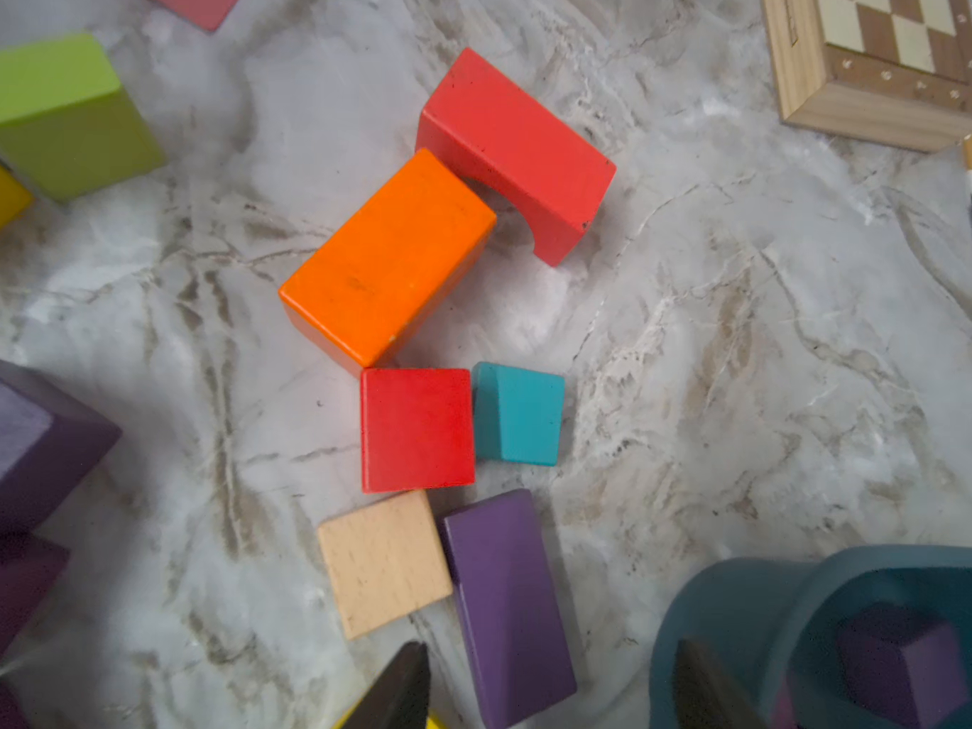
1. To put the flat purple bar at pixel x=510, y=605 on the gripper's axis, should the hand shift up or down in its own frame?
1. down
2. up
1
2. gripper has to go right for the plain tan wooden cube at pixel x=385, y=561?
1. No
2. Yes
1
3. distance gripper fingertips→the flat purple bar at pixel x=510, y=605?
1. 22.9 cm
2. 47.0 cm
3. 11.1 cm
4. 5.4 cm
4
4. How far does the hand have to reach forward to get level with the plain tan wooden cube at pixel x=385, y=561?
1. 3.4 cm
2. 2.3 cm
1
